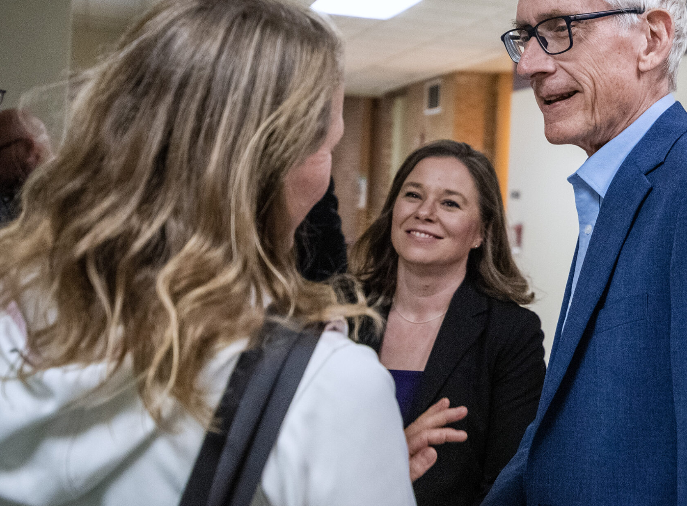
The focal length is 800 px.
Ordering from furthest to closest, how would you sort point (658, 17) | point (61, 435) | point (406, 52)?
point (406, 52) → point (658, 17) → point (61, 435)

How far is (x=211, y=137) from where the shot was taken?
31.1 inches

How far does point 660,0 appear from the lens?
4.24 ft

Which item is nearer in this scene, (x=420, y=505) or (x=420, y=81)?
(x=420, y=505)

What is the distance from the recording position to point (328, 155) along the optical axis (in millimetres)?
904

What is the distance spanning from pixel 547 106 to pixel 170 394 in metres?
0.93

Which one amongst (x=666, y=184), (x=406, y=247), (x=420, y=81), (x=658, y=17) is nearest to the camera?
(x=666, y=184)

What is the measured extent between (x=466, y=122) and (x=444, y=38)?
2329mm

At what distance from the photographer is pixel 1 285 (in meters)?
0.84

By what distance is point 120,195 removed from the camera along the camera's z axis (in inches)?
31.2

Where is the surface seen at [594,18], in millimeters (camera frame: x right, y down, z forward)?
(416, -389, 1292)

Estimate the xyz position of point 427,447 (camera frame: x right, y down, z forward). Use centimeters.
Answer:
(13, 29, 119)

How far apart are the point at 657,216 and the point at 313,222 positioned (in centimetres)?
144

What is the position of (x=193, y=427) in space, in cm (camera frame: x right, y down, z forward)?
(-14, 16, 74)

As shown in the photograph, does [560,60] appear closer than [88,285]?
No

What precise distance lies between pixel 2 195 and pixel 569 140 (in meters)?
2.51

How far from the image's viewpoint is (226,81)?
0.79 metres

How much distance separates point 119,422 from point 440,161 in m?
1.72

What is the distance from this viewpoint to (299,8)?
33.8 inches

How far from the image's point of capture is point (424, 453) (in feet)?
3.86

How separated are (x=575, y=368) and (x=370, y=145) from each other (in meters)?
14.2

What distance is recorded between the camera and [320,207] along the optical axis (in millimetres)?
2447

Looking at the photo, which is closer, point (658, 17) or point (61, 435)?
point (61, 435)
